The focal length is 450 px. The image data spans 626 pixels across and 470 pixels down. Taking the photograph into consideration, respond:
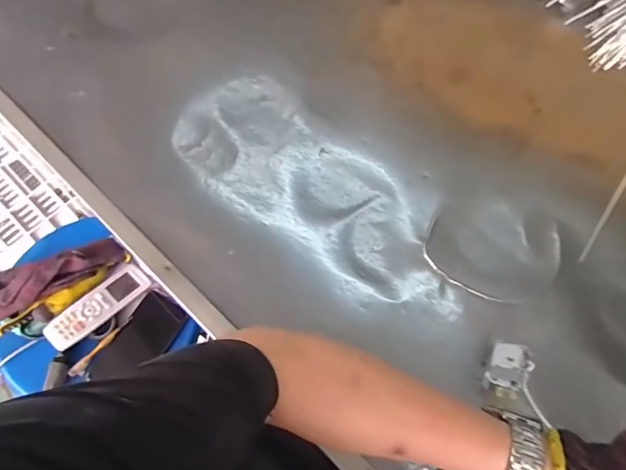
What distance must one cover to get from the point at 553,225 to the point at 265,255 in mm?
380

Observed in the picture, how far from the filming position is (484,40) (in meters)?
0.716

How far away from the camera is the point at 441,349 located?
53.0 centimetres

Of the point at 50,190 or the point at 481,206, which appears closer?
the point at 481,206

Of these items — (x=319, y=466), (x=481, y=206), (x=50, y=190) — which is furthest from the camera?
(x=50, y=190)

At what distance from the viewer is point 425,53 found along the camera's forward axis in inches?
27.50

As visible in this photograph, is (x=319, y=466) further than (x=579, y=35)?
No

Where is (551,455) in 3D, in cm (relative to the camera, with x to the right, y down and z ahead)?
(14.6, 13.6, 29.5)

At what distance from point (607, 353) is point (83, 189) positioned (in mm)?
689

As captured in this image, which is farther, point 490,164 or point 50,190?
point 50,190

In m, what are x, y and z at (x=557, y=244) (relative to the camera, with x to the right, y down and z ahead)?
(0.311, 0.011, 0.609)

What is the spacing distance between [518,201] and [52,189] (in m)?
0.816

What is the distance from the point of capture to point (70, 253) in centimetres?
67.7

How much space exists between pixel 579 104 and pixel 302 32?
1.439 ft

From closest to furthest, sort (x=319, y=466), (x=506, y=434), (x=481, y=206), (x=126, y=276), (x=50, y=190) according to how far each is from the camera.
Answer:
(x=506, y=434), (x=319, y=466), (x=481, y=206), (x=126, y=276), (x=50, y=190)

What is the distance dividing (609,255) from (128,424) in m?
0.587

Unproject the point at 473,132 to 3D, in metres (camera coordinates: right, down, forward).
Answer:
(0.225, -0.147, 0.659)

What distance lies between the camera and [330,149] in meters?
0.636

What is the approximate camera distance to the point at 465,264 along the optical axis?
58.8cm

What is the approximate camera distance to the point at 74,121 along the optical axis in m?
0.609

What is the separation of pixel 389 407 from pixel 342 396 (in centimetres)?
3.4

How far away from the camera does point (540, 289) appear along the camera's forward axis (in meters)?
0.596

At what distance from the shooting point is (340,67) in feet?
2.291
